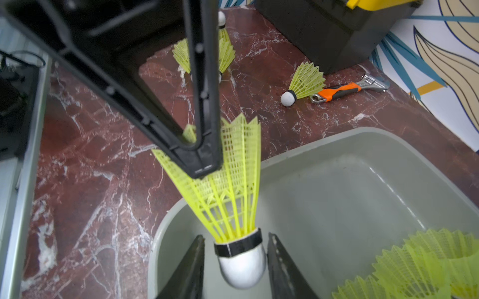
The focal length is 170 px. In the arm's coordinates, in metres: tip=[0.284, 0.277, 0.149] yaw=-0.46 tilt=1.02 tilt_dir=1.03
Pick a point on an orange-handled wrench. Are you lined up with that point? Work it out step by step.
Orange-handled wrench: pixel (345, 90)
Going straight down, the gripper lands at: (236, 243)
Offset right in the image ≈ 0.242 m
Offset up in the image ≈ 0.274 m
Image right, in the arm's axes = (cos(yaw), sin(yaw)) = (cos(-0.46), sin(-0.46)) = (0.896, -0.444)
Image up, in the arm's axes = (-sin(yaw), cos(yaw)) = (0.444, 0.896)
Move = offset right × image right + offset up × image up = 0.242 × (0.896, -0.444) + 0.274 × (0.444, 0.896) = (0.338, 0.138) m
New position = tip + move = (0.284, 0.277) + (0.338, 0.138) = (0.622, 0.415) m
Distance to move = √(0.338² + 0.138²) = 0.365 m
Lined up (within 0.02 m)? 0.365 ≥ 0.02, so no
